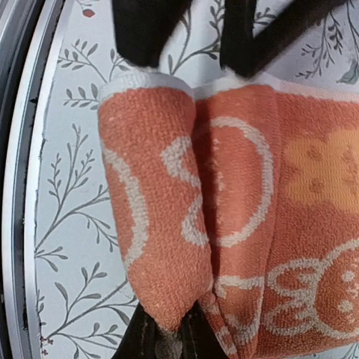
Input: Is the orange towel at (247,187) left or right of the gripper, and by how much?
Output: right 2.8 cm
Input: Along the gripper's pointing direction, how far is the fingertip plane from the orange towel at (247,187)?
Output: 1.6 cm
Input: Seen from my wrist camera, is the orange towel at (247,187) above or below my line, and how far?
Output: up 4.6 cm
